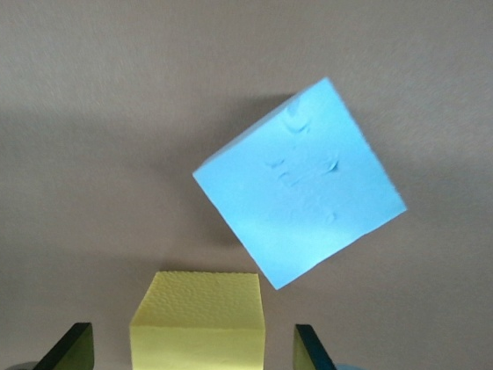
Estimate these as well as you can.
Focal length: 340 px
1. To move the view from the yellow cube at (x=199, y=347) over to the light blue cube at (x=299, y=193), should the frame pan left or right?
Right.
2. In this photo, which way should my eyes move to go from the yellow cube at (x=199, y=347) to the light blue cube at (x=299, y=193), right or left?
Right.
